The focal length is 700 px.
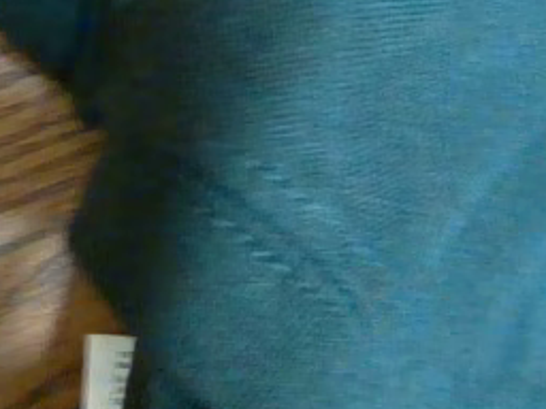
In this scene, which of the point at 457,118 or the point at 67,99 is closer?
the point at 67,99

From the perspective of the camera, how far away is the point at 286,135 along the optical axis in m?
0.112

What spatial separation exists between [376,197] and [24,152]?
2.48 inches

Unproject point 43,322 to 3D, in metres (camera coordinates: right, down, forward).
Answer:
(-0.043, 0.022, 0.125)

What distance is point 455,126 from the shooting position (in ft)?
0.450

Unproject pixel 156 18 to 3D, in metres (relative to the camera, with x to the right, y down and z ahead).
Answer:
(-0.019, -0.029, 0.108)

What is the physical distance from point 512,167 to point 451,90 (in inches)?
1.01

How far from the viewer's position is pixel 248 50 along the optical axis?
0.355 ft

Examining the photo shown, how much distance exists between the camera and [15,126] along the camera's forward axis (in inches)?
4.53

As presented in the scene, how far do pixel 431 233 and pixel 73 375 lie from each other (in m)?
0.076

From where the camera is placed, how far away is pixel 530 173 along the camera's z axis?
15.2 cm

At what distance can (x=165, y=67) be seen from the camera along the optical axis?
107 millimetres

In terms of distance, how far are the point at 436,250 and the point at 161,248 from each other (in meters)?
0.067

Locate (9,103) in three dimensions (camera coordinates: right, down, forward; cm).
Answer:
(-4.5, -1.7, 11.4)

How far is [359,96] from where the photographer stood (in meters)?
0.121

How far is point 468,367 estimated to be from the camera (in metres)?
0.158

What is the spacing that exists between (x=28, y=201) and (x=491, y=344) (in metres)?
0.104

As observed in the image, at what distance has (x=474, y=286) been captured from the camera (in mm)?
153
